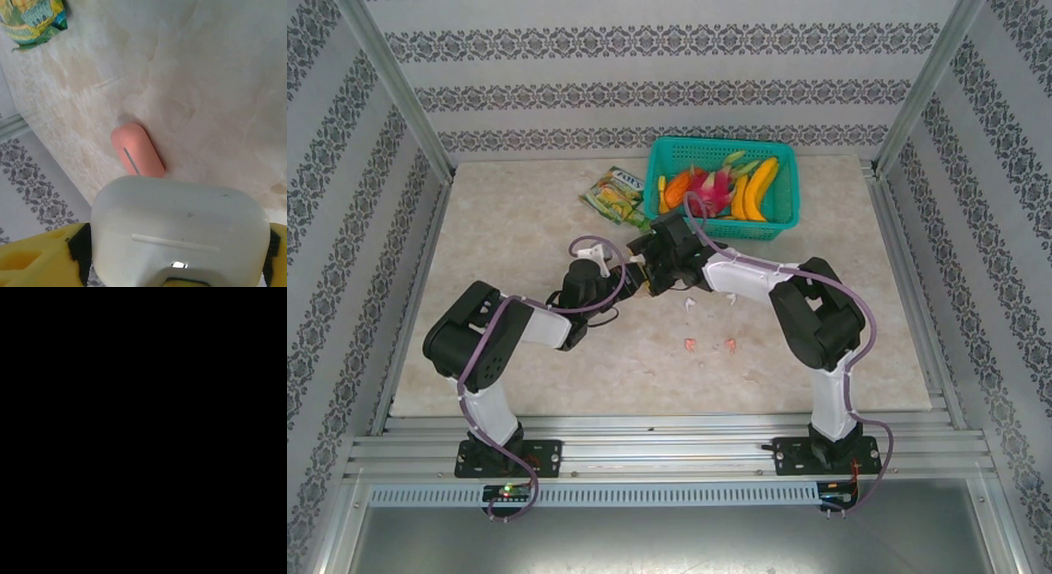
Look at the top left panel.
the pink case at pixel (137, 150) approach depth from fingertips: 10.4 centimetres
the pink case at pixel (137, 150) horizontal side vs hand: left
